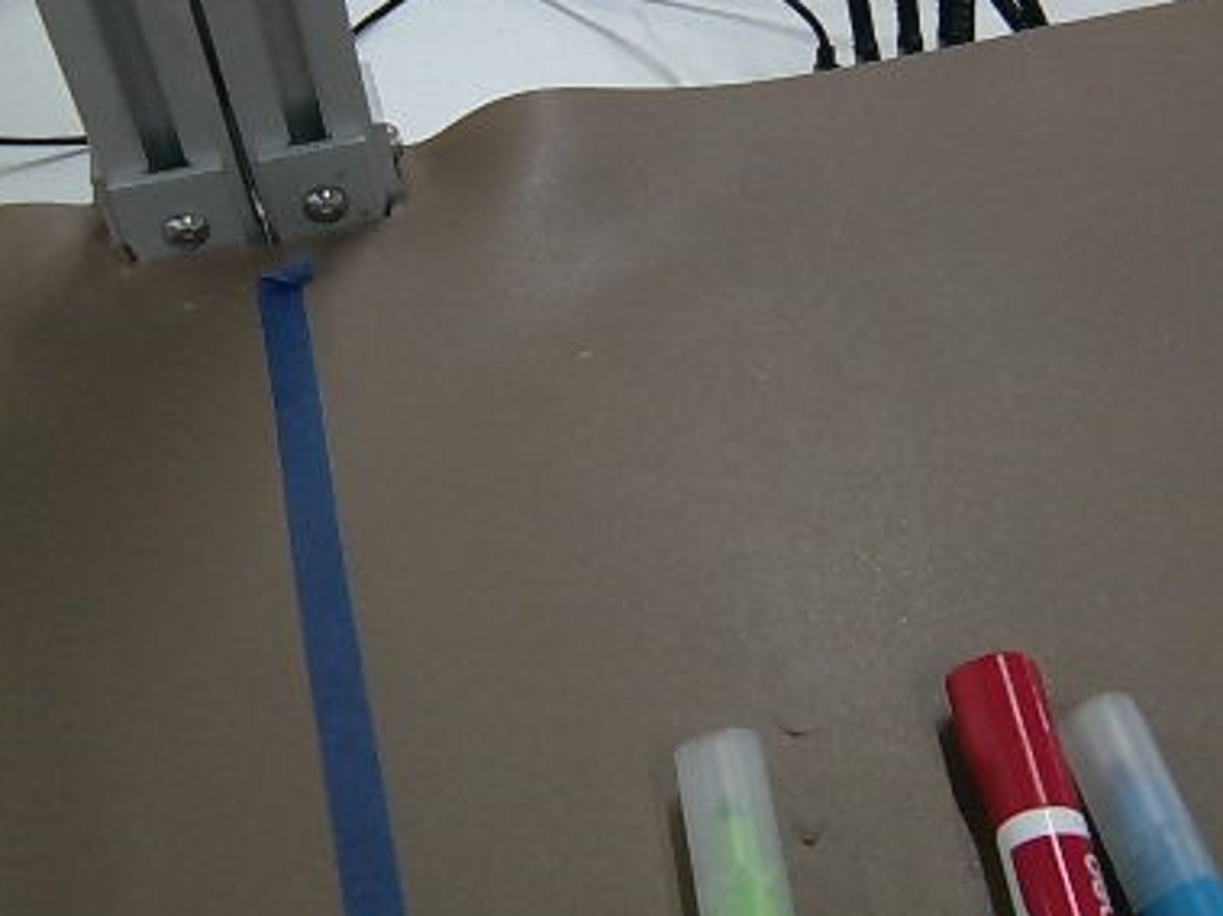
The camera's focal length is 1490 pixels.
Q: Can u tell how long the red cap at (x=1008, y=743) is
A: approx. 2.9cm
